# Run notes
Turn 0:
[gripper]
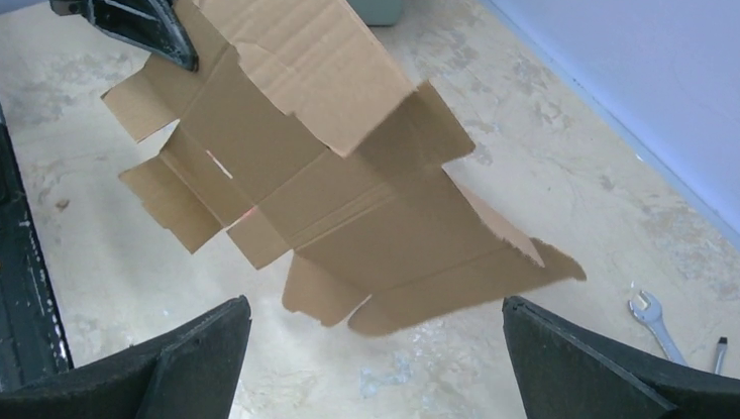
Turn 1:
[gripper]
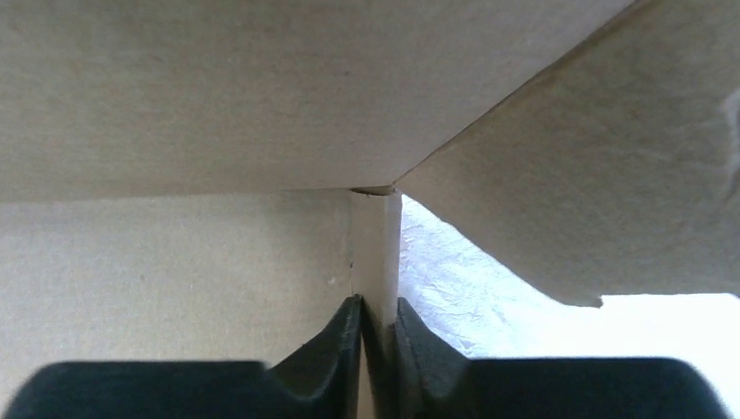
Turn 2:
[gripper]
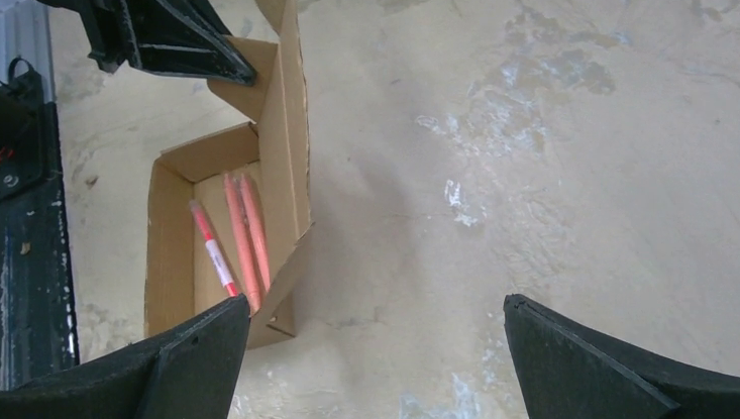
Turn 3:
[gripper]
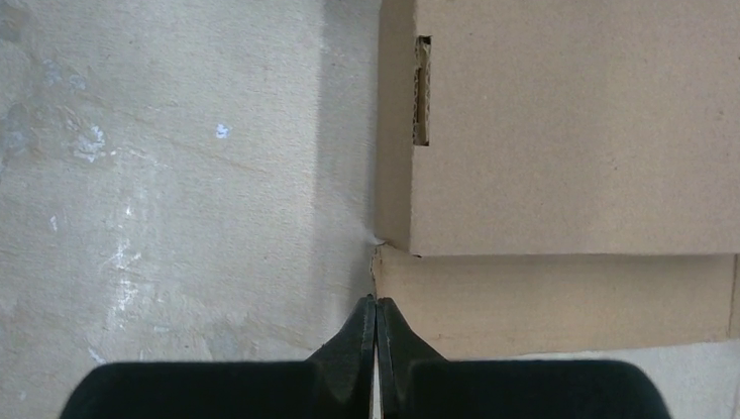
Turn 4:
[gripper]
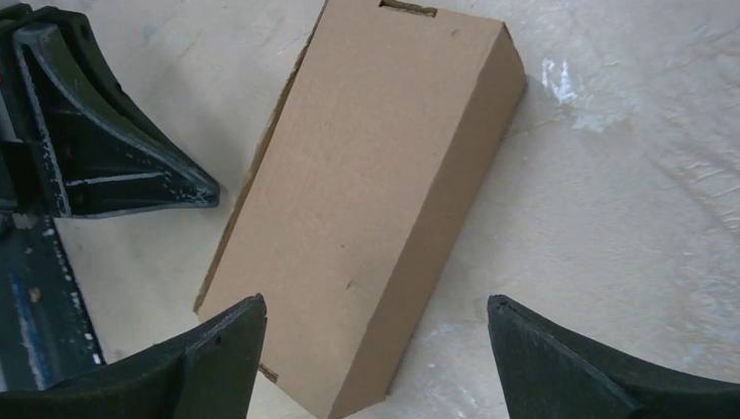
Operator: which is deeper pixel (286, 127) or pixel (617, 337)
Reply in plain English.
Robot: Pixel (286, 127) sits farther back.
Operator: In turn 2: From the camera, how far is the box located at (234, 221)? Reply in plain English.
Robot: Roughly 0.404 metres.
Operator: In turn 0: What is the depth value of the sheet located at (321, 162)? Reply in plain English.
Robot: Roughly 0.292 metres from the viewpoint.
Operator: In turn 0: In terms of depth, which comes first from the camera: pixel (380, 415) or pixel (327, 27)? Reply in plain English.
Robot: Pixel (327, 27) is closer.
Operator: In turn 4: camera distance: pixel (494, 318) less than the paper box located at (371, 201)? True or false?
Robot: true
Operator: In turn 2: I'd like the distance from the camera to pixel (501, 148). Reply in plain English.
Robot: The depth is 0.371 metres.
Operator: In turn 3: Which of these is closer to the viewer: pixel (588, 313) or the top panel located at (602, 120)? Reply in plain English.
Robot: Closer: the top panel located at (602, 120)
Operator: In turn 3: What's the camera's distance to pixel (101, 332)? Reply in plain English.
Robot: 0.164 metres or so.
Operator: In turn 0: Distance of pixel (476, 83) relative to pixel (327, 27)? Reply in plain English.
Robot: 0.488 metres or so.
